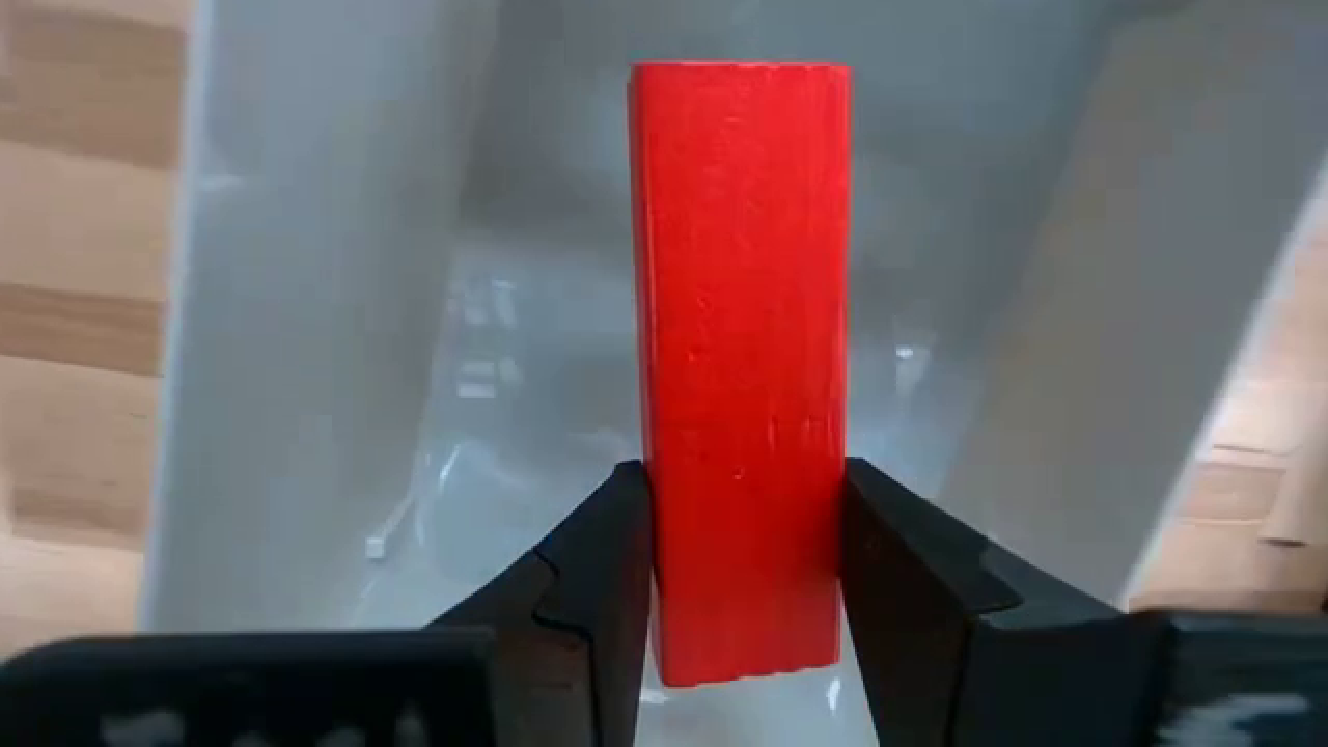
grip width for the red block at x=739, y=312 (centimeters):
3
